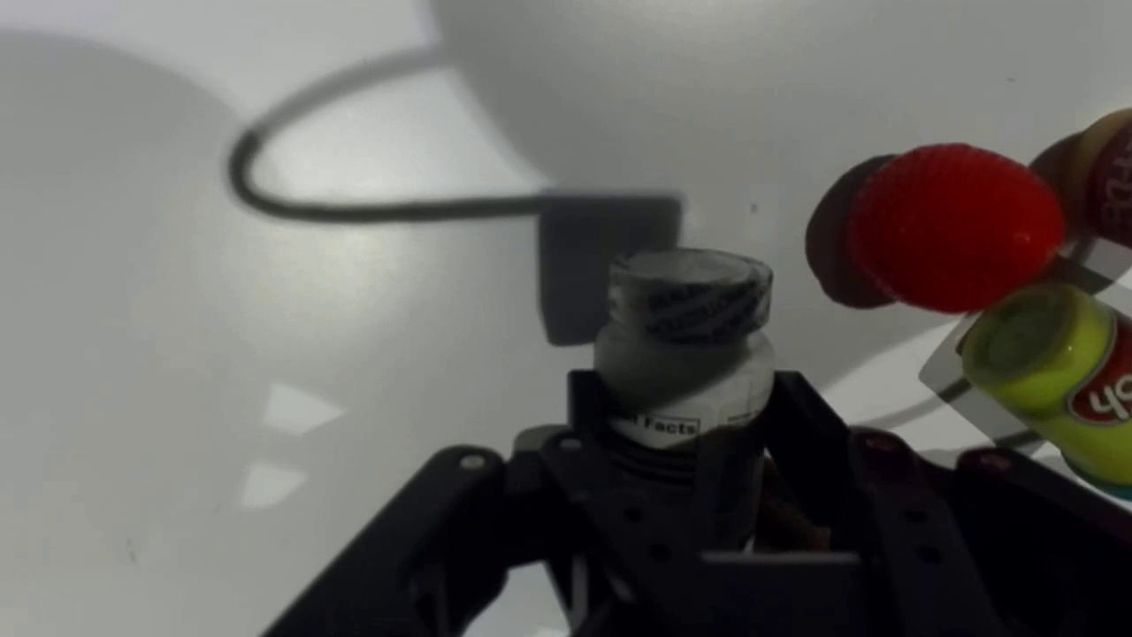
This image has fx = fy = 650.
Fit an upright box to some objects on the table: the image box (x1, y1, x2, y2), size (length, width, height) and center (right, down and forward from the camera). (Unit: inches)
red strawberry: [847, 144, 1065, 312], [1.5, 1.3, 1.8], [3.6, -1.0, 6.6] in

